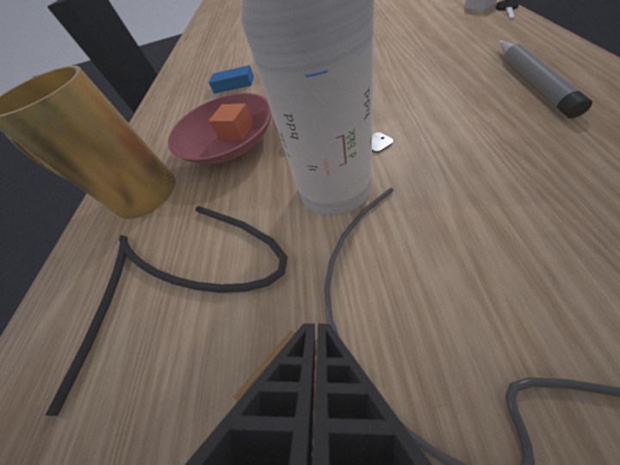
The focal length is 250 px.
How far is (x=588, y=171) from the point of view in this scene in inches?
7.01

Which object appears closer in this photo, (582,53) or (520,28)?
(582,53)

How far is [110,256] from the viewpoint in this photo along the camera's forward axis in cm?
22.5

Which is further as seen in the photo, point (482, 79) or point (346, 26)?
point (482, 79)

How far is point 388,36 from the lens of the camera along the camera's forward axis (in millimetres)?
362

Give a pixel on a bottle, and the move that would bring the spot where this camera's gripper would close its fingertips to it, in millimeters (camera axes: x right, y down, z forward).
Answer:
[319,92], offset (2, -109, 24)

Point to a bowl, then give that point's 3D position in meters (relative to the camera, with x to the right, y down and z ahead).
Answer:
[204, 139], at (-0.126, -0.111, 0.294)

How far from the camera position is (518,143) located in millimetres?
205

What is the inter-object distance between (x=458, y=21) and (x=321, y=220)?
0.379m

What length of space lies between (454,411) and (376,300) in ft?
0.208

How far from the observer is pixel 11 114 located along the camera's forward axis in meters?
0.158

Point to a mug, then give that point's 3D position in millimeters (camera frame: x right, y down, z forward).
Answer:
(84,141), at (-169, -68, 185)

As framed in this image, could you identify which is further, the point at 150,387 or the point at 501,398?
the point at 150,387

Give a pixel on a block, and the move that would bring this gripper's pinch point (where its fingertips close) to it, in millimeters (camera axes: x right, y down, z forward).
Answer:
(232, 121), offset (-84, -157, 162)

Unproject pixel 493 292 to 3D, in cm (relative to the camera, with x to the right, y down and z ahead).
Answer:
(10.9, 3.6, 14.6)

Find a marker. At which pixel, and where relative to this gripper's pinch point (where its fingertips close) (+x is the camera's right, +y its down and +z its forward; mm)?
(547, 80), offset (210, -177, 125)

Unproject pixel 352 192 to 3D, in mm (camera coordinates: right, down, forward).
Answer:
(32, -30, 183)

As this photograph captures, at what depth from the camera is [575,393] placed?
11.6 centimetres

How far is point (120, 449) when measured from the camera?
0.139m

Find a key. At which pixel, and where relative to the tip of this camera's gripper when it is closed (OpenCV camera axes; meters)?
(380,142), offset (0.064, -0.126, 0.138)

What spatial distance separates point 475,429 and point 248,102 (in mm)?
342

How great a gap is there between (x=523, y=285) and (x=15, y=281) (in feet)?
7.619

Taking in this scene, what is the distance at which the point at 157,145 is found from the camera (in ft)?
1.042
